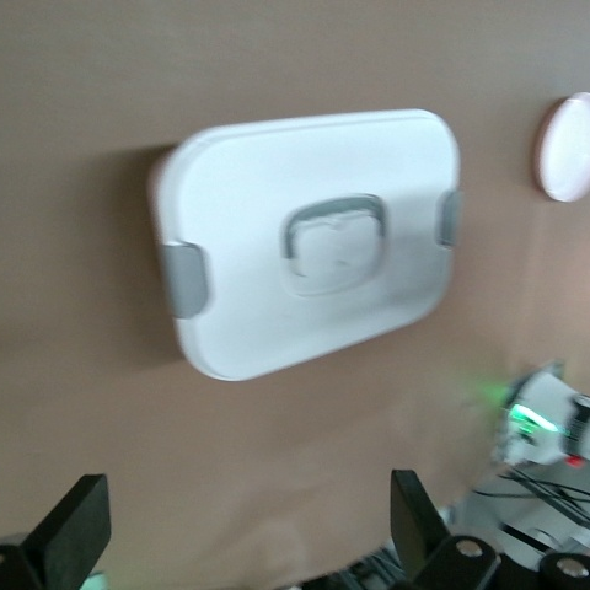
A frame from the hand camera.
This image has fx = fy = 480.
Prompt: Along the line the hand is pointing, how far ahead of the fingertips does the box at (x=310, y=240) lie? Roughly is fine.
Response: 291mm.

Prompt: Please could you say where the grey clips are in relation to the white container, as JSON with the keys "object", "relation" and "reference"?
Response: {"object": "grey clips", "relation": "on", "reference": "white container"}

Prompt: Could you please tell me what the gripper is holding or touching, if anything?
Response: Nothing that can be seen.

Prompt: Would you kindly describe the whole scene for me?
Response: A white lidded container with grey side clips sits on a brownish surface, with a round pale object partly in view at the right edge. Two black gripper fingers show at the bottom of the photo. At the lower right there is some white equipment with a glowing green light and dark cables.

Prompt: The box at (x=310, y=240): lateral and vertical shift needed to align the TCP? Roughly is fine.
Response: Right by 35mm, up by 93mm.

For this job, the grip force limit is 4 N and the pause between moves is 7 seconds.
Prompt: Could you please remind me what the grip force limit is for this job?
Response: 4 N

